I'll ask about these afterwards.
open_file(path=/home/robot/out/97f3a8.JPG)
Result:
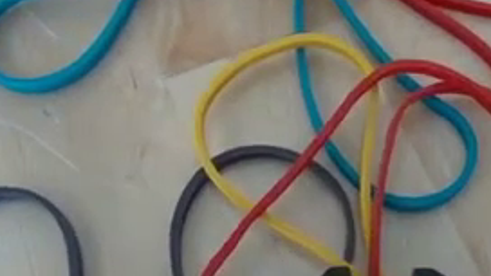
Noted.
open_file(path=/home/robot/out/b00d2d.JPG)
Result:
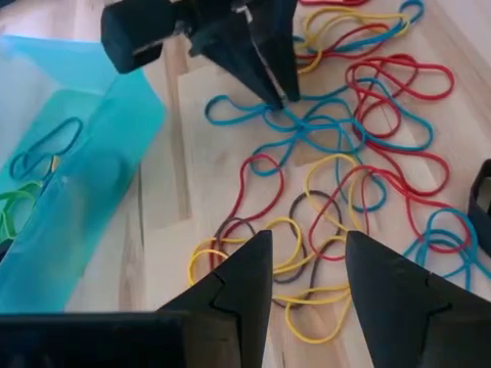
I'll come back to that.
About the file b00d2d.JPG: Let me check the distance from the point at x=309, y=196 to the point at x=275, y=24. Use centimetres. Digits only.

12.4

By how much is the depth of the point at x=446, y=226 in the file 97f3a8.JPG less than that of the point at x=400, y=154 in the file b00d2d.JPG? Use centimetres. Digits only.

11.2

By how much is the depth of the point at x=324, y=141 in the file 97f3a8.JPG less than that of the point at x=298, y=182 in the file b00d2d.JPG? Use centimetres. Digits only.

12.4

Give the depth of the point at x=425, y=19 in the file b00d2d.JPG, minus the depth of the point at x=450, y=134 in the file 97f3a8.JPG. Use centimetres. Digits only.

14.4

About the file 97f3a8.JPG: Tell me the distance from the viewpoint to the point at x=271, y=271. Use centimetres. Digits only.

11.2

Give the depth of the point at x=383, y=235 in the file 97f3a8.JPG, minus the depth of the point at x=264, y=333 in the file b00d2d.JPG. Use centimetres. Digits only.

2.7

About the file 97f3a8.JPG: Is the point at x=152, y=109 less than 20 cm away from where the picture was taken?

Yes

